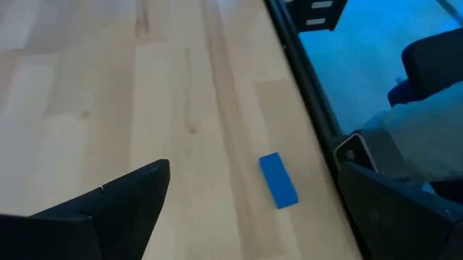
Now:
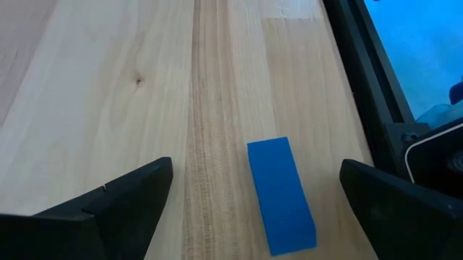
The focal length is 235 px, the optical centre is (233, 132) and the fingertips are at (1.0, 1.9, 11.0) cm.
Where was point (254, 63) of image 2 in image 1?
[254, 112]
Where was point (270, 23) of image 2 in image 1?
[259, 85]
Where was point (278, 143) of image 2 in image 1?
[273, 155]
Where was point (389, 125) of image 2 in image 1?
[328, 139]
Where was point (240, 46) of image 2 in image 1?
[244, 102]
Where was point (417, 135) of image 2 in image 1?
[340, 142]
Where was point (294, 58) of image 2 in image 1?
[276, 106]
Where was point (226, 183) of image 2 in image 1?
[252, 180]
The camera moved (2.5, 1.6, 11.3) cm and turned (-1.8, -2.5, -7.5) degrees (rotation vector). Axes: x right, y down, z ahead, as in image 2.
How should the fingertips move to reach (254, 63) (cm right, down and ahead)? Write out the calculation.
Match in image 1: (254, 112)
Lens distortion: small
Without the rotation = (254, 112) rotated by (1.8, 2.5, 7.5) degrees = (267, 108)
Disparity in y = 108 - 63 = 45 px
Pixels from centre = 108 - 132 = -24 px
Depth = (focal length × move down - pixels from centre × move ahead) / disparity = (235 × 1.6 - (-24) × 11.3) / 45 = (376 - (-271.2)) / 45 = 647.2 / 45 = 14.4 cm
Right of the camera = (x - centre x) × depth / focal length = (254 - 233) × 14.4 / 235 = 1.3 cm
Down from the camera = (y - centre y) × depth / focal length = (63 - 132) × 14.4 / 235 = -4.2 cm
From the fingertips = (right, down, depth) - fingertips = (1.3, -4.2, 14.4) - (1.0, 1.9, 11.0) = (0.3, -6.1, 3.4) cm
If I closed now, would that point be between the fingertips? no
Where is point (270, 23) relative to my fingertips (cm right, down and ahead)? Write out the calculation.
Match in image 1: (259, 85)
Lens distortion: small
Without the rotation = (259, 85) rotated by (1.8, 2.5, 7.5) degrees = (276, 81)
Disparity in y = 81 - 23 = 58 px
Pixels from centre = 81 - 132 = -51 px
Depth = (focal length × move down - pixels from centre × move ahead) / disparity = (235 × 1.6 - (-51) × 11.3) / 58 = (376 - (-576.3)) / 58 = 952.3 / 58 = 16.4 cm
Right of the camera = (x - centre x) × depth / focal length = (270 - 233) × 16.4 / 235 = 2.6 cm
Down from the camera = (y - centre y) × depth / focal length = (23 - 132) × 16.4 / 235 = -7.6 cm
From the fingertips = (right, down, depth) - fingertips = (2.6, -7.6, 16.4) - (1.0, 1.9, 11.0) = (1.6, -9.5, 5.4) cm
If I closed now, would that point be between the fingertips? no
